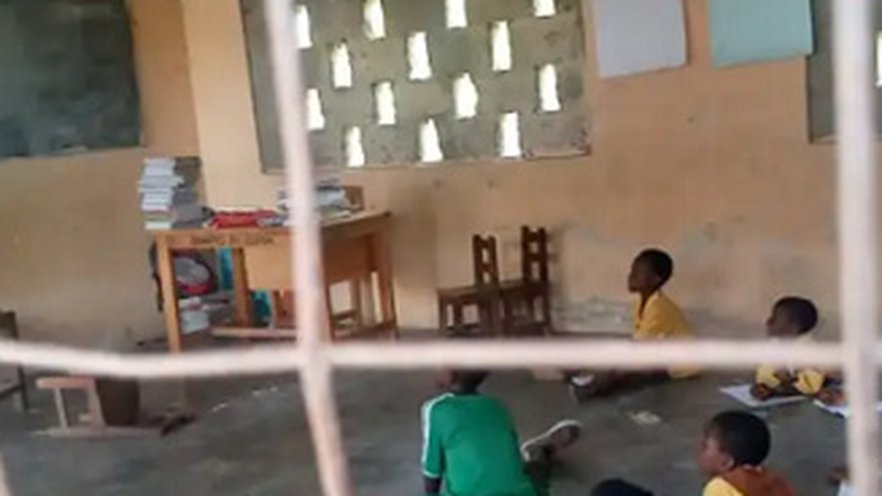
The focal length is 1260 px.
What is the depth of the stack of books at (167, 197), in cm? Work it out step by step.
Edge pixels: (171, 156), (171, 228)
True size ~ 30.9 cm
Apparent size = 228 - 156 = 72 px
Distance = focal length * true size / apparent size = 1260 * 30.9 / 72 = 540.8 cm
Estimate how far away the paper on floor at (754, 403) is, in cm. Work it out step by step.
Edge pixels: (720, 387), (795, 404)
True size ~ 27.8 cm
Apparent size = sqrt((795 - 720)**2 + (404 - 387)**2) = 77 px
Distance = focal length * true size / apparent size = 1260 * 27.8 / 77 = 454.9 cm
